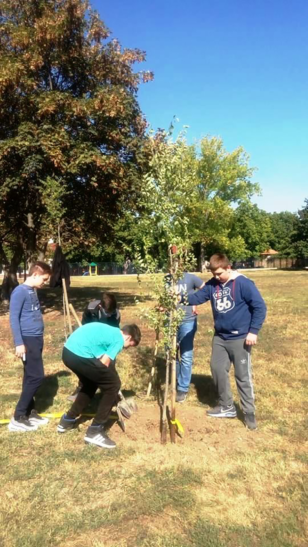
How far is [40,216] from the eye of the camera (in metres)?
15.6

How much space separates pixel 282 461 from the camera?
3.96 meters

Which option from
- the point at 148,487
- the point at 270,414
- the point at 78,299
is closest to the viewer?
the point at 148,487

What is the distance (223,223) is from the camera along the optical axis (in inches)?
1938

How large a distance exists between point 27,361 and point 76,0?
12.5 metres

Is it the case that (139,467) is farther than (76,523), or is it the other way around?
(139,467)

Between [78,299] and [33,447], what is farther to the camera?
[78,299]

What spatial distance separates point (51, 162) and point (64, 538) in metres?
11.3

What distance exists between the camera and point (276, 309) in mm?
15023

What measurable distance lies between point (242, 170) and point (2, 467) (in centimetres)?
5055

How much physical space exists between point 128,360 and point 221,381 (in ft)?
10.7

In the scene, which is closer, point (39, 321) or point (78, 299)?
point (39, 321)

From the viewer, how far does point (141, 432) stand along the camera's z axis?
15.3 feet

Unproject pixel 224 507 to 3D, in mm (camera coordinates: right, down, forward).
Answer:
(549, 1832, 3244)

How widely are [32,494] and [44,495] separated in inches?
4.2

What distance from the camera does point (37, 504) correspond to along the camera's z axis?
10.9ft

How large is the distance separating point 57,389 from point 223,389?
2.62 meters

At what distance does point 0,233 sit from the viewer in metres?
18.9

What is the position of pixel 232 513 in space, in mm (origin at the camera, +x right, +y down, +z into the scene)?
(599, 1827, 3162)

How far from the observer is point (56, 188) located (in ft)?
30.8

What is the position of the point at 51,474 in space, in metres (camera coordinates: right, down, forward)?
(-0.93, 1.82, 3.77)

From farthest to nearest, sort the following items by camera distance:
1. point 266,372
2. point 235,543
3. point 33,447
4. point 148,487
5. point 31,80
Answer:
point 31,80 → point 266,372 → point 33,447 → point 148,487 → point 235,543

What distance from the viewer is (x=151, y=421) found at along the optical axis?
4910 mm
